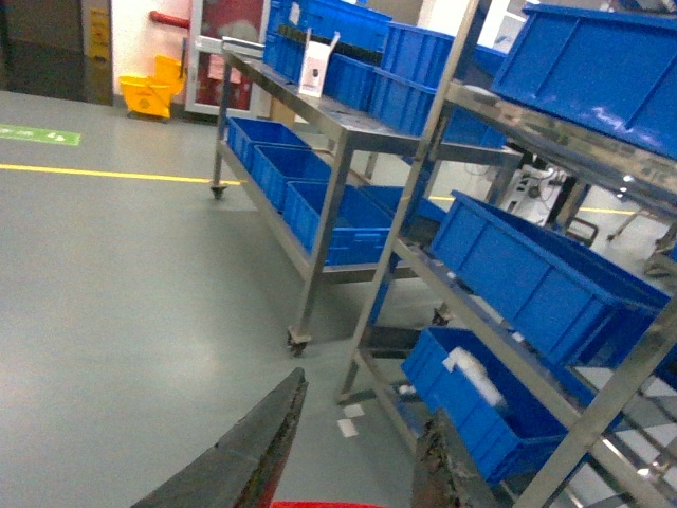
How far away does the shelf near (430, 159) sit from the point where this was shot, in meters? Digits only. 1.069
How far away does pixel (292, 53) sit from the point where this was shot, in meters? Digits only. 1.917
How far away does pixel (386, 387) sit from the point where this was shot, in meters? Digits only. 1.244
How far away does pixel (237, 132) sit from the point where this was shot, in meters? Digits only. 2.286
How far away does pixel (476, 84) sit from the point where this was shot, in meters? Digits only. 1.087
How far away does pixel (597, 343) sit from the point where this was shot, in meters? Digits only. 0.831
